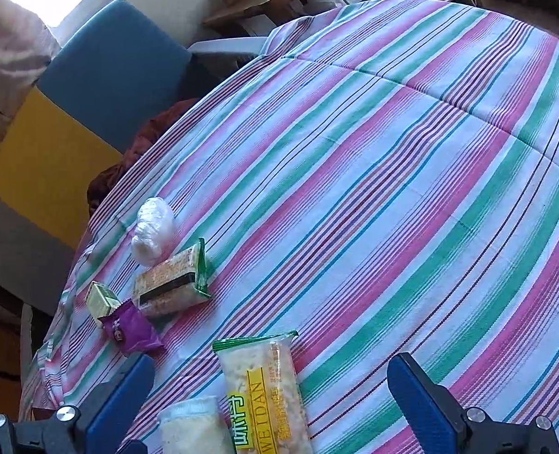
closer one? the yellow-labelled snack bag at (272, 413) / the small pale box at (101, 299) The yellow-labelled snack bag
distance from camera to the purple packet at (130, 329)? About 8 in
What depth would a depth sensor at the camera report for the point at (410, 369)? About 3 in
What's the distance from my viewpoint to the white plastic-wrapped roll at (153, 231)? About 11 in
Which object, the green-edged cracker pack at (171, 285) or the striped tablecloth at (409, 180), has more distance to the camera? The green-edged cracker pack
